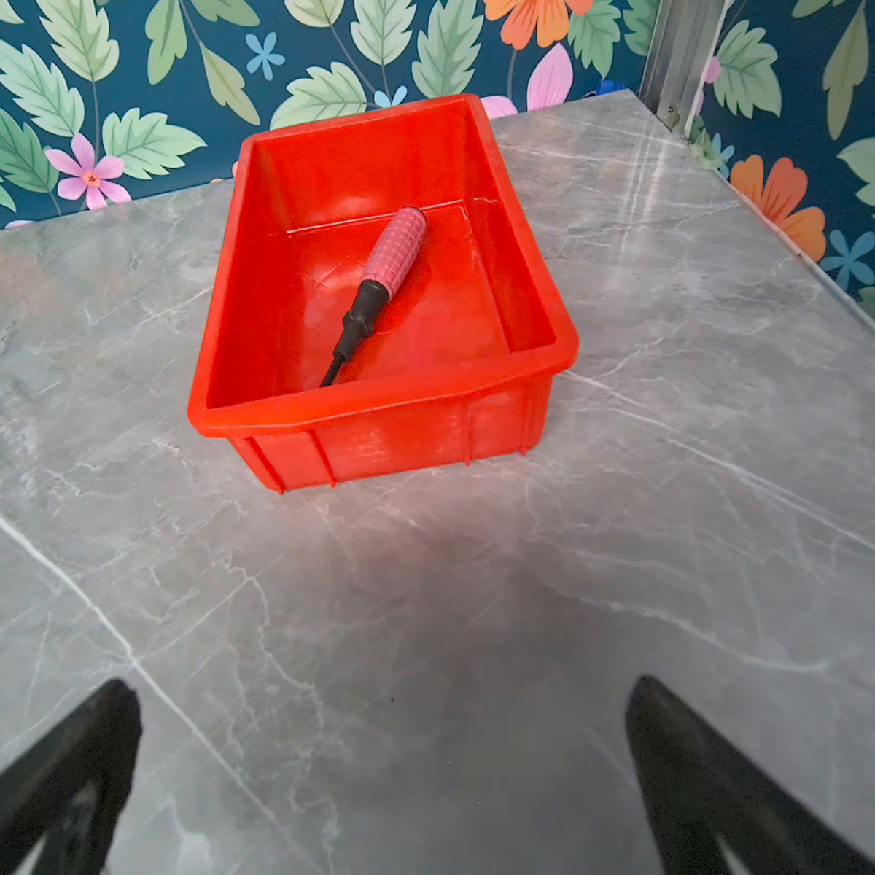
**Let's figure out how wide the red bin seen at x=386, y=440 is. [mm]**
Roughly 129 mm.

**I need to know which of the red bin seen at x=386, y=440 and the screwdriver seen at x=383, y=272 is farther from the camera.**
The screwdriver.

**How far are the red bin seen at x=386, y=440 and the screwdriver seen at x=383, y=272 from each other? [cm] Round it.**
Roughly 10 cm.

